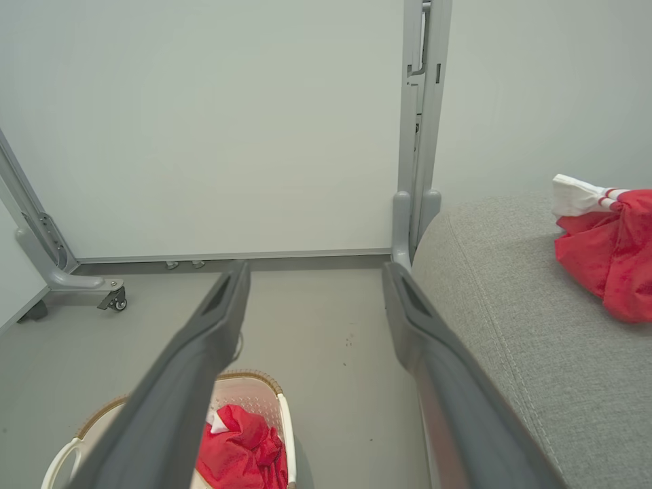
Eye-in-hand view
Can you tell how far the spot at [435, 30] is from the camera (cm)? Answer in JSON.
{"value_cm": 66.0}

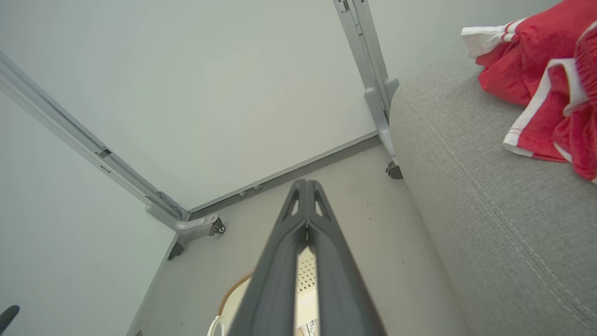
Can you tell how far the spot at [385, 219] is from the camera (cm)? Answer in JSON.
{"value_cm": 67.5}

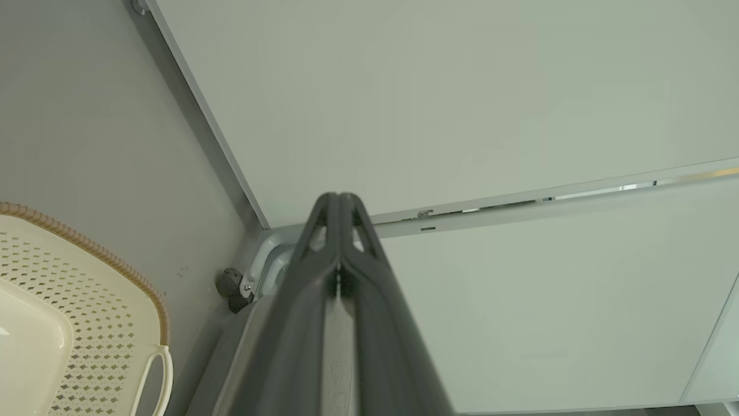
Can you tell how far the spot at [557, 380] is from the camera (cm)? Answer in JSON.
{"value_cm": 136.0}

